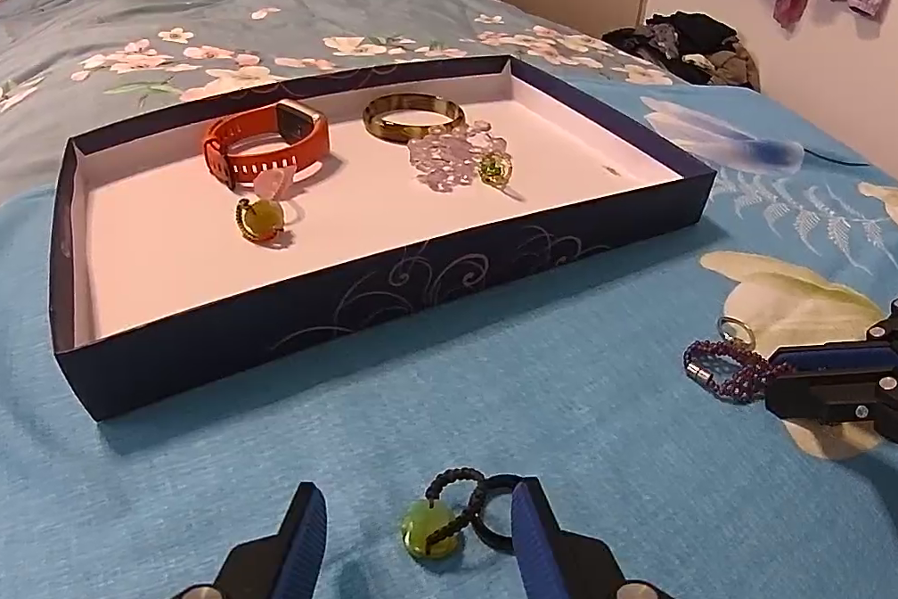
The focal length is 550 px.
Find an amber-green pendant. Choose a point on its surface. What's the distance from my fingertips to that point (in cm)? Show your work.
Where the fingertips would meet: at (416, 498), depth ≈ 13.1 cm
Amber-green pendant: at (422, 519), depth ≈ 13.8 cm
Ahead = object depth - fingertip depth = 13.8 - 13.1 = 0.7 cm
Right of the fingertips ≈ 0.2 cm
Down from the fingertips ≈ 0.8 cm
Distance = √(ahead² + right² + down²) = √(0.7² + 0.2² + 0.8²) = 1.1 cm
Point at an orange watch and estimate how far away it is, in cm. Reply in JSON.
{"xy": [294, 124], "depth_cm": 27.6}
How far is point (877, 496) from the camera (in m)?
0.147
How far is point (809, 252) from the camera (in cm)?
25.5
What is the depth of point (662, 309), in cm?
21.1
